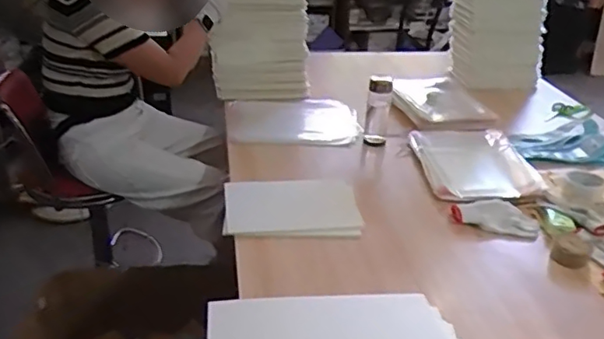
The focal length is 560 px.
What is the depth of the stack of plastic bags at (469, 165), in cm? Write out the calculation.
Endpoints: (408, 134), (546, 188)
Real span ≈ 36.8 cm
Span in pixels = √((546 − 408)² + (188 − 134)²) = 148 px
Distance = focal length × real span / span in pixels = 560 × 36.8 / 148 = 139.2 cm
